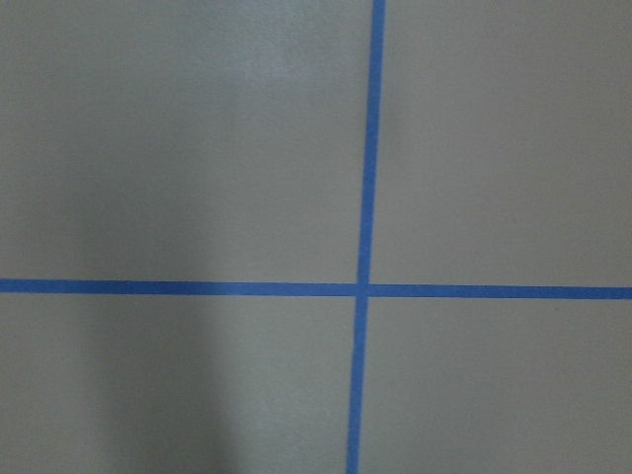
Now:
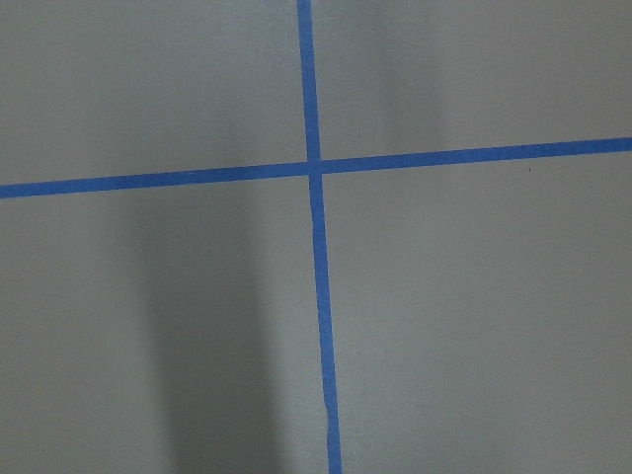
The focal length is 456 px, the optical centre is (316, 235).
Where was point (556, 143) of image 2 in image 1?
[575, 287]
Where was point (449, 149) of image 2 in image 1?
[481, 283]
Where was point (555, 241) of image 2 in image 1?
[565, 376]
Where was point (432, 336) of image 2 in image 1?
[447, 458]
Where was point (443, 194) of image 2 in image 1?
[471, 324]
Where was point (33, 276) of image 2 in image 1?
[47, 376]
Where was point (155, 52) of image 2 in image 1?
[205, 159]
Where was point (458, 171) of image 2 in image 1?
[487, 304]
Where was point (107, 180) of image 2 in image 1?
[140, 283]
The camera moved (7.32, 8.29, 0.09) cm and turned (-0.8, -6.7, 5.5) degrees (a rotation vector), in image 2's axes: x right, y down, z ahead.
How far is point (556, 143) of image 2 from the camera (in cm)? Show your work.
In image 1: (575, 287)
Lens distortion: small
With the camera's turn undone = (575, 287) rotated by (0.8, 6.7, -5.5) degrees = (654, 255)
Disparity in y = 255 - 143 = 112 px
Pixels from centre = 255 - 235 = 20 px
Depth = (focal length × move down - pixels from centre × move ahead) / disparity = (456 × 8.29 - 20 × 0.09) / 112 = (3780.24 - 1.8) / 112 = 3778.44 / 112 = 33.7 cm
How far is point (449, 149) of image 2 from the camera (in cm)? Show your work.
In image 1: (481, 283)
Lens distortion: small
With the camera's turn undone = (481, 283) rotated by (0.8, 6.7, -5.5) degrees = (548, 259)
Disparity in y = 259 - 149 = 110 px
Pixels from centre = 259 - 235 = 24 px
Depth = (focal length × move down - pixels from centre × move ahead) / disparity = (456 × 8.29 - 24 × 0.09) / 110 = (3780.24 - 2.16) / 110 = 3778.08 / 110 = 34.3 cm
